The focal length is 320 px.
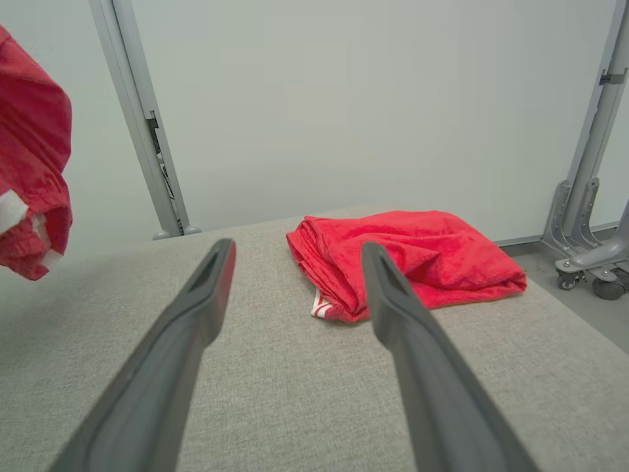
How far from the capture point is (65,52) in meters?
0.528

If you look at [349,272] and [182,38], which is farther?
[182,38]

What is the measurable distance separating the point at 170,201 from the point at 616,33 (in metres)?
1.047

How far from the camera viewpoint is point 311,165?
71.7 cm

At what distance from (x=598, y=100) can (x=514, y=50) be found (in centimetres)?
27.7

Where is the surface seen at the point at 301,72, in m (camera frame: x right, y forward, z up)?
(-0.026, 0.621, 0.322)

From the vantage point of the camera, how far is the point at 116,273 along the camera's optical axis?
1.176ft

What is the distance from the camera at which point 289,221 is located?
0.472 m

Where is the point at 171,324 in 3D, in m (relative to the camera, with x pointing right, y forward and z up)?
(-0.033, 0.072, -0.020)

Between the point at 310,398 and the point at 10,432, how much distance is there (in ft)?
0.662

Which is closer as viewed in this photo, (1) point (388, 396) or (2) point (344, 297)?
(1) point (388, 396)

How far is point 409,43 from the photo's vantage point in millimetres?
632

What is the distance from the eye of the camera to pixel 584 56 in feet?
2.321

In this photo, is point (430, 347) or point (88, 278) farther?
point (88, 278)

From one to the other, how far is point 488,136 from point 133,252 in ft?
2.555

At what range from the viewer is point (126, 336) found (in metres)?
0.266

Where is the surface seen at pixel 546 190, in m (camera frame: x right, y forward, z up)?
(0.627, 0.871, 0.123)

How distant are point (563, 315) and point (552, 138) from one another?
0.697 metres

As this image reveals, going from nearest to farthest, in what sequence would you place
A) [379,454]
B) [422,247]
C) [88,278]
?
[379,454] → [422,247] → [88,278]

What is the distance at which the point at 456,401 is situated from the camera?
0.203 ft

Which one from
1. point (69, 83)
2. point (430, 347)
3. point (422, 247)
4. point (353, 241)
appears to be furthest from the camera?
point (69, 83)

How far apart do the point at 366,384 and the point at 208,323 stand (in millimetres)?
179

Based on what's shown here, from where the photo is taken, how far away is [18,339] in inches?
10.56
